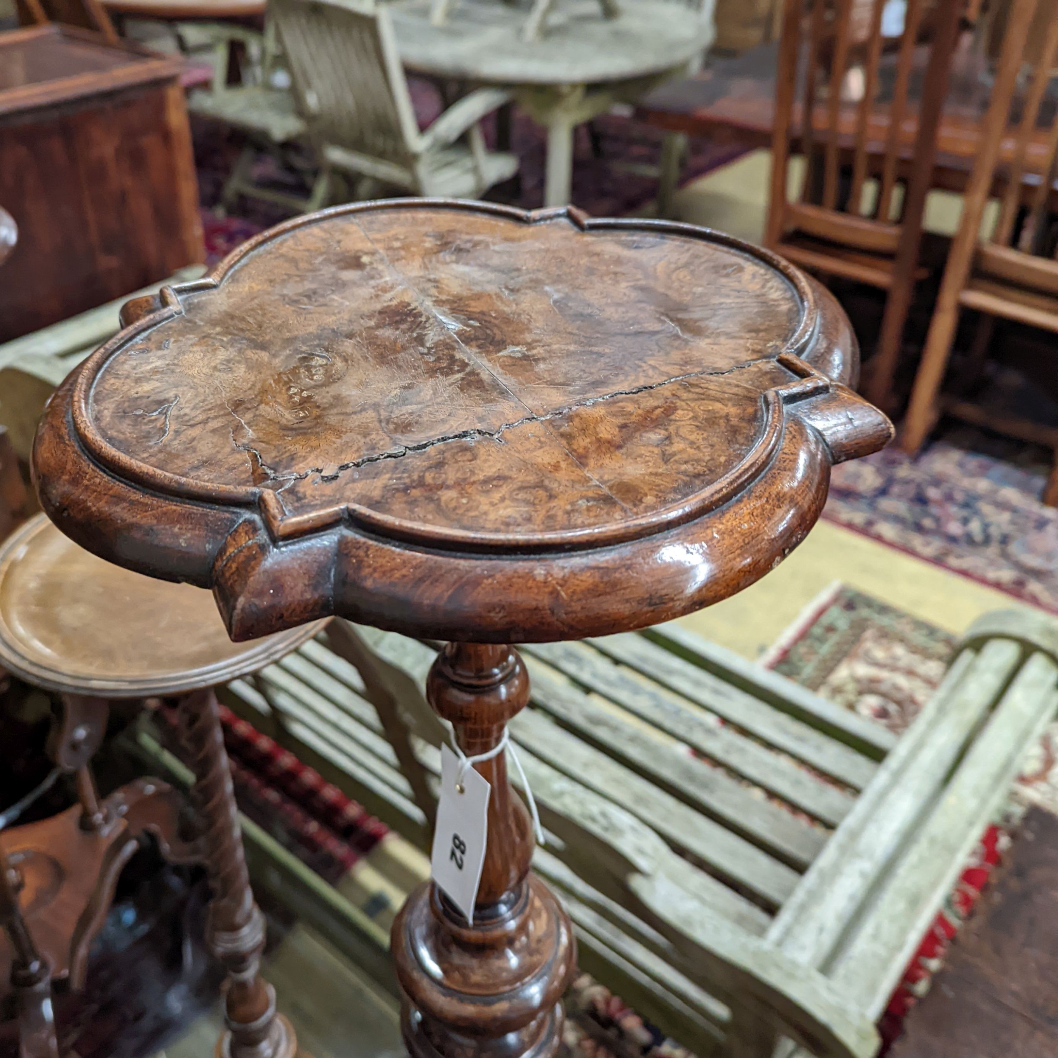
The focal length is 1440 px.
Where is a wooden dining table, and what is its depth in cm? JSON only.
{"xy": [752, 108], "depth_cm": 300.8}
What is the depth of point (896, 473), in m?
2.75
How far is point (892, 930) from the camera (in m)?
1.39
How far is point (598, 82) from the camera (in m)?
3.13
